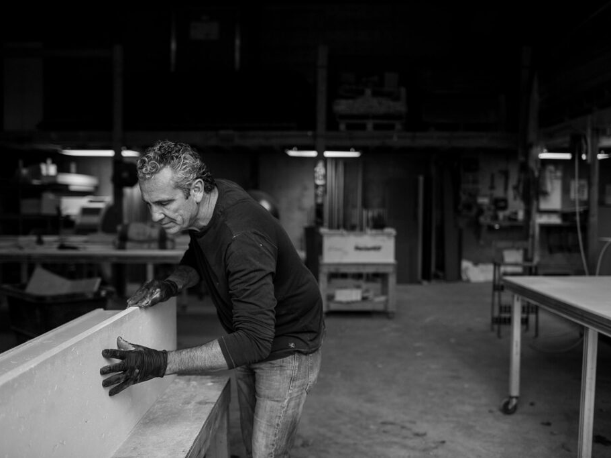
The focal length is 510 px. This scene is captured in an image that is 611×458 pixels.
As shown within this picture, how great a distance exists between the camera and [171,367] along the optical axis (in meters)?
1.74

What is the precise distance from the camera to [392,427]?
346cm

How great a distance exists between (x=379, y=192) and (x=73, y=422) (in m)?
9.29

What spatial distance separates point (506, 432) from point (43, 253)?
211 inches

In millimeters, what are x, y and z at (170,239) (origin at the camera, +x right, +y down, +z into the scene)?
(-1948, 145, 7329)

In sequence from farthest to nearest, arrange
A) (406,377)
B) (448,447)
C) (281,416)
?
(406,377) > (448,447) > (281,416)

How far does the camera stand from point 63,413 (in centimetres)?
148

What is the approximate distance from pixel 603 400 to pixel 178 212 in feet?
12.2

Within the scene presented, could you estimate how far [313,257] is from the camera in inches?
290

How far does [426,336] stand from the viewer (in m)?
5.89

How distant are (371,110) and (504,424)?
536 cm

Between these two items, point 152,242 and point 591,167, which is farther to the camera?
point 152,242

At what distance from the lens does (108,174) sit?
10644mm

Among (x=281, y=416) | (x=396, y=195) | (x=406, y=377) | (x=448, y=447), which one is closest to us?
(x=281, y=416)

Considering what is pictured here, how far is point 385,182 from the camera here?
10.4m

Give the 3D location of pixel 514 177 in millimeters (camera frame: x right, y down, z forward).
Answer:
(4277, -1055, 10317)

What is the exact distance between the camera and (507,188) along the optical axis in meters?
10.3

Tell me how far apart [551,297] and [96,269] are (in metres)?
7.36

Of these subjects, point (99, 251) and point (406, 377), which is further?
point (99, 251)

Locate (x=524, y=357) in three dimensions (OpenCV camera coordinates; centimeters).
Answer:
(218, 128, 504)

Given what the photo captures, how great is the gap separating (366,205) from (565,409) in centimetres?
697

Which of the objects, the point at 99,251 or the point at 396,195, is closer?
the point at 99,251

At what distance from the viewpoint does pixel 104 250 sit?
6.66 metres
